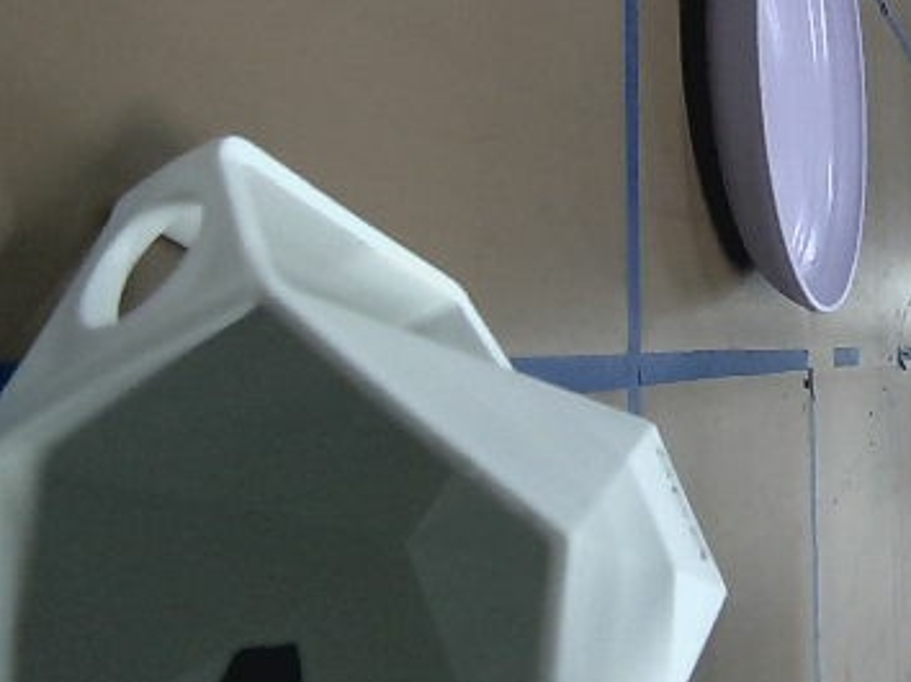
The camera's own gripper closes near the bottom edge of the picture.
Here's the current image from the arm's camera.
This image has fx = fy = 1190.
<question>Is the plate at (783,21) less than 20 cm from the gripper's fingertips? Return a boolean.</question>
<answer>False</answer>
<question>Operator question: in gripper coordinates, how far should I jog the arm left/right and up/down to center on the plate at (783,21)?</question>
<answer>7.5 cm to the right and 11.0 cm up</answer>
